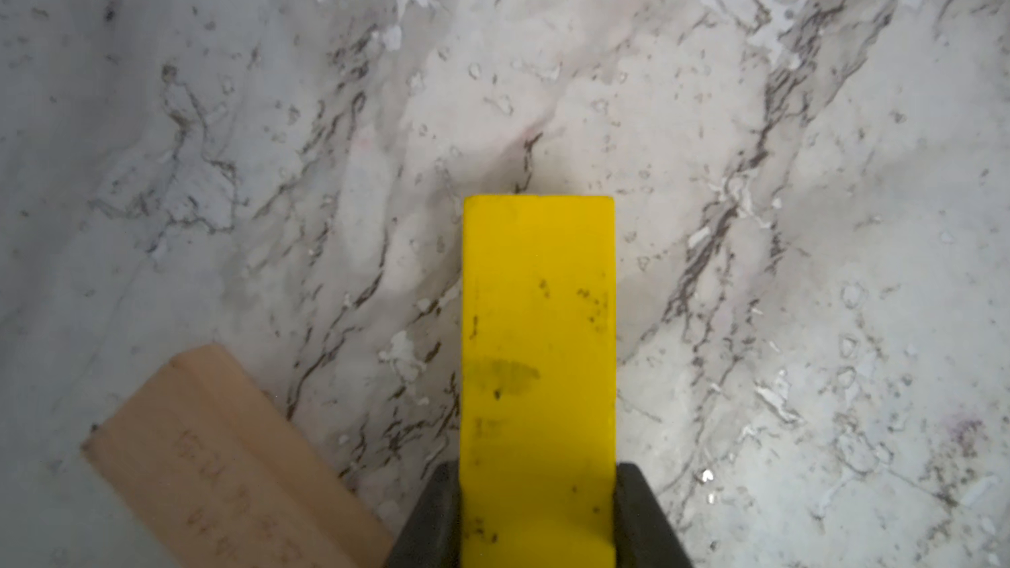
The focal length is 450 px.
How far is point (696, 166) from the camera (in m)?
0.11
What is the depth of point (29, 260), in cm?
10.0
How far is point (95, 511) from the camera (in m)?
0.10
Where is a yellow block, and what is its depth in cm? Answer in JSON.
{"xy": [537, 438], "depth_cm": 8.0}
